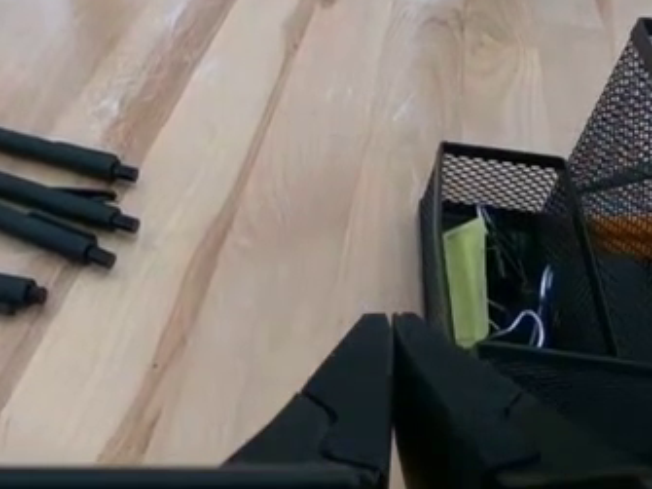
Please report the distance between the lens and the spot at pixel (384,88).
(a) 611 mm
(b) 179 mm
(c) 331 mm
c
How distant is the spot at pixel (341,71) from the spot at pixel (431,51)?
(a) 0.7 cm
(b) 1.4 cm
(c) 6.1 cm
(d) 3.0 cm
c
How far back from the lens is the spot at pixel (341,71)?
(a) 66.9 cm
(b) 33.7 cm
b
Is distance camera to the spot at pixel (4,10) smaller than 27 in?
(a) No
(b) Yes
b
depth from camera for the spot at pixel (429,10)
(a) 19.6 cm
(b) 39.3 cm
b
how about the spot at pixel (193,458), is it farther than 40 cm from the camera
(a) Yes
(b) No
b
